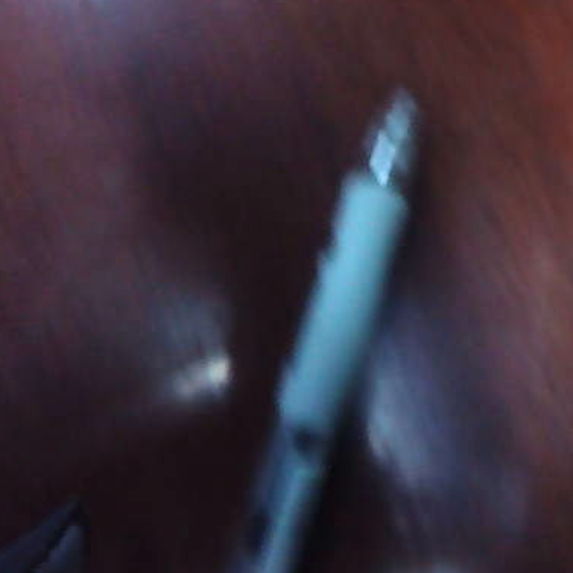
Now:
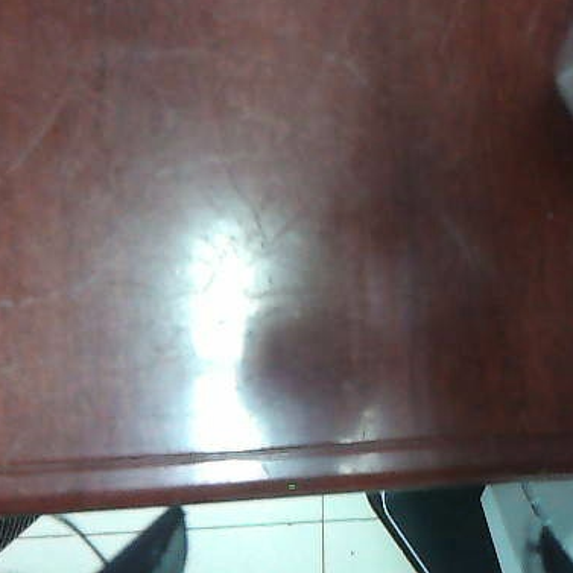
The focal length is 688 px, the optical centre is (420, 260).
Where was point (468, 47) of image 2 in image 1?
out of view
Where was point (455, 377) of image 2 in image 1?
out of view
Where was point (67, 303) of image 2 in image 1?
out of view
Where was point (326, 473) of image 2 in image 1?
out of view
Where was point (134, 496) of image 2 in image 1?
out of view
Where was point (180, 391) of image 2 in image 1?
out of view
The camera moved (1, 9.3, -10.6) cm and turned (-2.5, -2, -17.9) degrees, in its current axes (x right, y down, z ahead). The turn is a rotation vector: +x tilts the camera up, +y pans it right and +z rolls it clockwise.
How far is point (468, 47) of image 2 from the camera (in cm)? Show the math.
Same point in image 1: out of view, so can't triangulate
Estimated depth ≈ 23.0 cm
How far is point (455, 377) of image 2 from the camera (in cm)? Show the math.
Same point in image 1: out of view, so can't triangulate
Estimated depth ≈ 23.2 cm
